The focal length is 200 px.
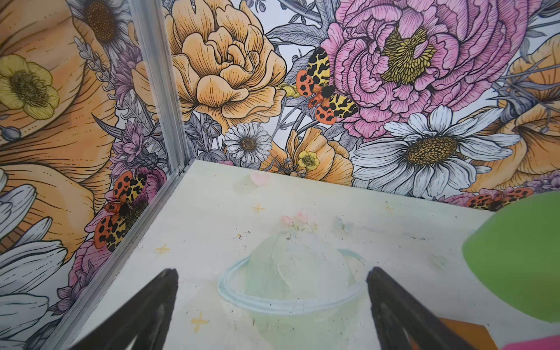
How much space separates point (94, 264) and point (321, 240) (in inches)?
16.48

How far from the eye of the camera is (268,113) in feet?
1.545

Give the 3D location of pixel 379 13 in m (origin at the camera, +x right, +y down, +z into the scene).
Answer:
(0.185, -0.251, 0.342)

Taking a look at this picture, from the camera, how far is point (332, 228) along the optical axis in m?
0.431

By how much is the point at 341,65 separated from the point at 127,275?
52.0 centimetres

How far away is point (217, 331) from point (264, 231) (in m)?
0.171

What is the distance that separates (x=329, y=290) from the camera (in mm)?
337

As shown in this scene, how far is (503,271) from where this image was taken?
18.2 cm

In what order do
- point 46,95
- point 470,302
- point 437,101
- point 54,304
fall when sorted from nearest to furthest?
point 46,95 → point 54,304 → point 470,302 → point 437,101

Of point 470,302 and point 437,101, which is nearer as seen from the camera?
point 470,302

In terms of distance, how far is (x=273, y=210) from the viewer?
44.9cm

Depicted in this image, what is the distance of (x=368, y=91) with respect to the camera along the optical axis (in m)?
0.415

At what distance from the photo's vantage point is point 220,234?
1.282 ft

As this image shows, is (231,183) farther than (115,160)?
Yes

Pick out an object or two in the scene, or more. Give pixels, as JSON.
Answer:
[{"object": "green wine glass", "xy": [515, 257]}]

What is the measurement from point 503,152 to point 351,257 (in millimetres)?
433

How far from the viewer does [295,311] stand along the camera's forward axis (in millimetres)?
308

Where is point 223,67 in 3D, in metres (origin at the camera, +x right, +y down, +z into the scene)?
(-0.105, -0.203, 0.423)
